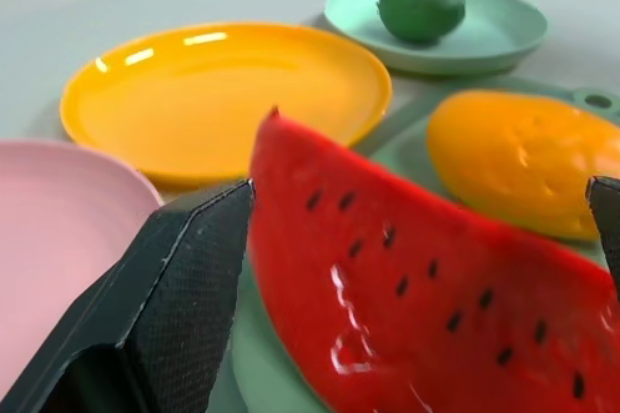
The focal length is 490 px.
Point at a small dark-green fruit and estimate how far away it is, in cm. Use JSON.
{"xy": [422, 8], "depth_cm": 38.2}
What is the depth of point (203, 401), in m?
0.074
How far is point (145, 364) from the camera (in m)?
0.059
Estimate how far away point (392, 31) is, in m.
0.404
